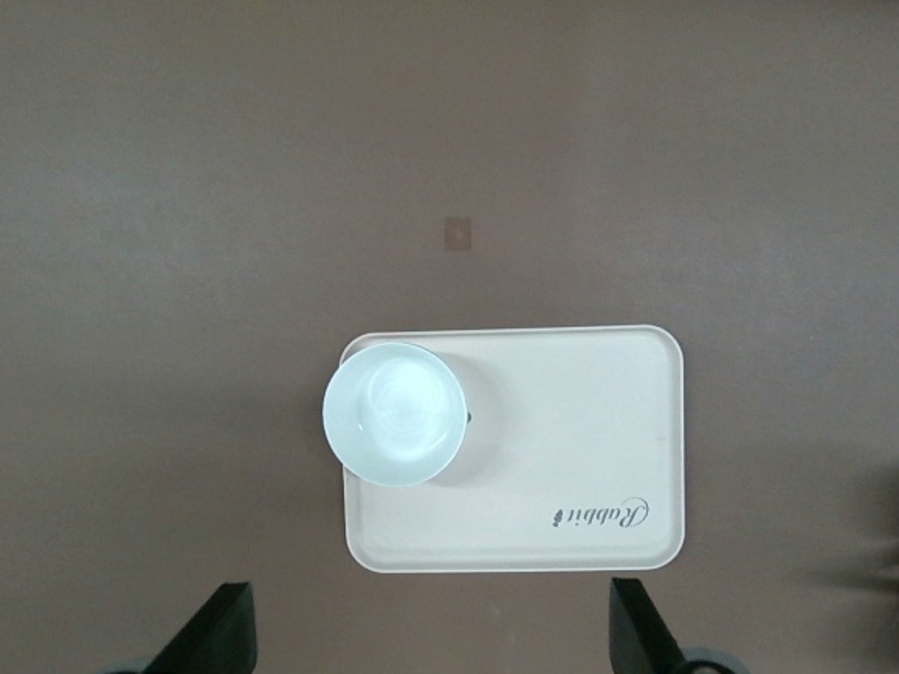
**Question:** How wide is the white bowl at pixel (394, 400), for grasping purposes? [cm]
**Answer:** 12

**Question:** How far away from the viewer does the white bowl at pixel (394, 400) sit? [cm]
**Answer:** 53

